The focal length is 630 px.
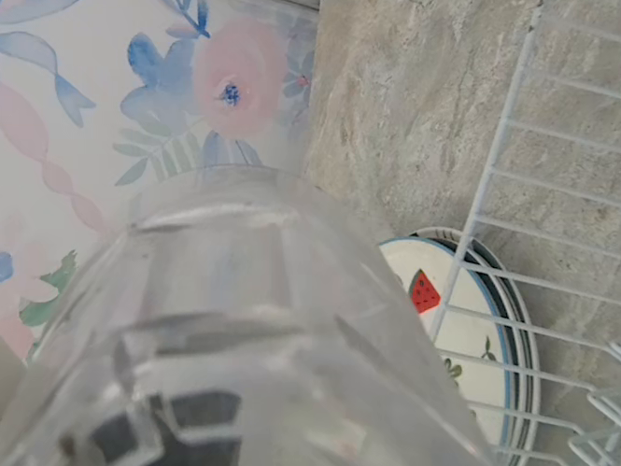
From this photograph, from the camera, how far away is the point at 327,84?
0.73 meters

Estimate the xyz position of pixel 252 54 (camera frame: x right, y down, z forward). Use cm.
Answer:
(-8.0, -21.5, 78.4)

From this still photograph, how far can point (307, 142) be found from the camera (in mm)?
758

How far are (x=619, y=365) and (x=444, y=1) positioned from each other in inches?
12.60

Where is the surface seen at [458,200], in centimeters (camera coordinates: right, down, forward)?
(11.5, -2.7, 52.8)

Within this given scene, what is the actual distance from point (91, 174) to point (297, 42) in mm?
316

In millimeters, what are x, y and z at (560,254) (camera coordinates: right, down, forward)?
(161, 11, 443)

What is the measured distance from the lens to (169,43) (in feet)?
2.38

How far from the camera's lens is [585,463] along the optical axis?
16.28 inches

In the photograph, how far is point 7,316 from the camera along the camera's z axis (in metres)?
0.64

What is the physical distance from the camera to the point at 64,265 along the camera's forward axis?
2.207 ft

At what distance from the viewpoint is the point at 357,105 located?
0.68 metres

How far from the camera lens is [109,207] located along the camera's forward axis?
27.49 inches

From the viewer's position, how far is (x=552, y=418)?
41.7cm
